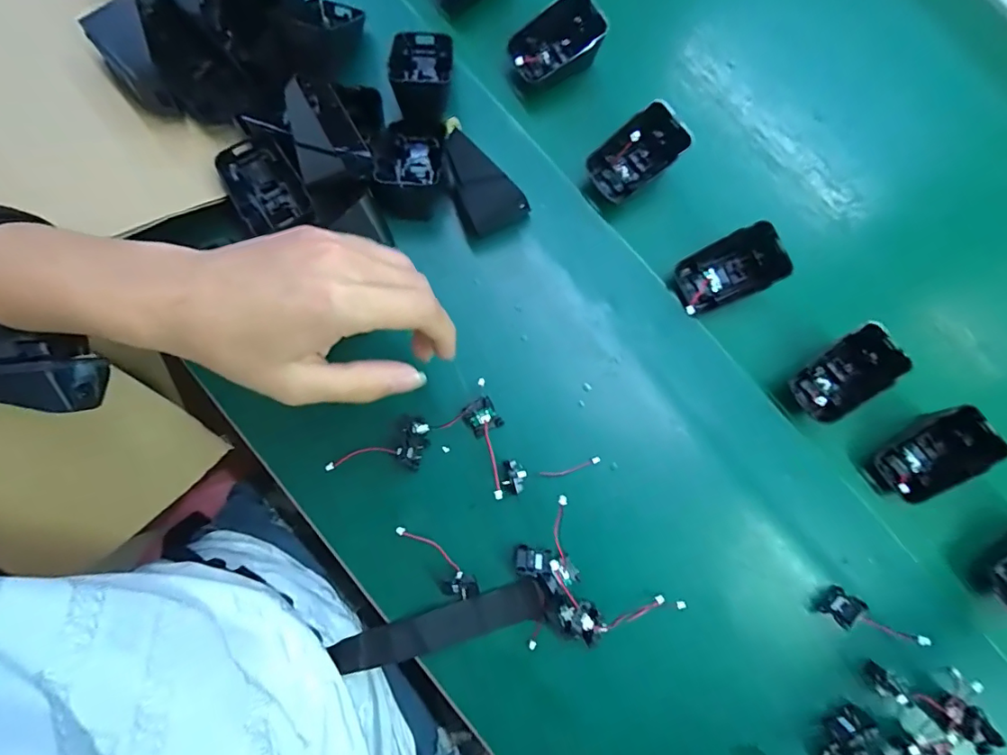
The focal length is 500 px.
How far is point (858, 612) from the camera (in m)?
0.315
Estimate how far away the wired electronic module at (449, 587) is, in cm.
32.9
